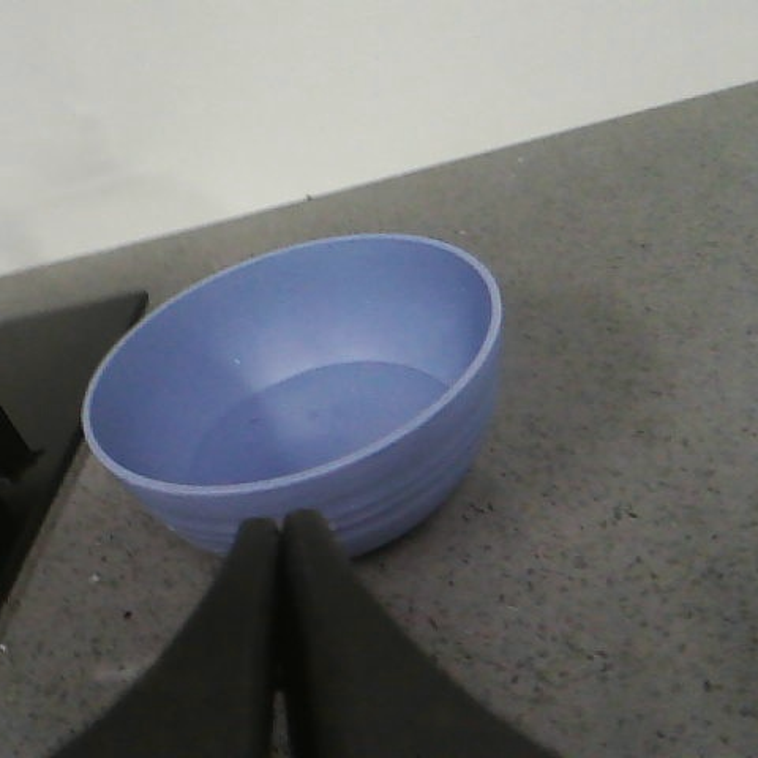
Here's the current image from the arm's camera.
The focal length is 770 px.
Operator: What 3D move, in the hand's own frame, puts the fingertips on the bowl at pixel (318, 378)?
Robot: right: 1.8 centimeters, down: 5.6 centimeters and forward: 22.0 centimeters
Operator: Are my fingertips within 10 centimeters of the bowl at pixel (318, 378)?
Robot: no
